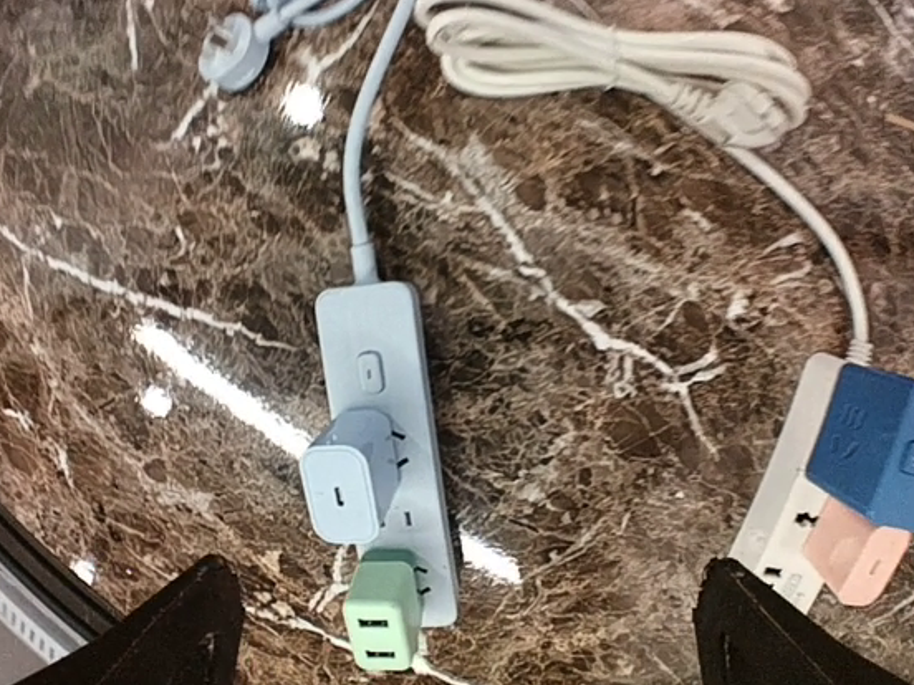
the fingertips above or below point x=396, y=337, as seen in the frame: below
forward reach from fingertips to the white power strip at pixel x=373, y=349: 6 inches
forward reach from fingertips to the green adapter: 3 inches
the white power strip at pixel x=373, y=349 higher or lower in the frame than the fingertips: higher
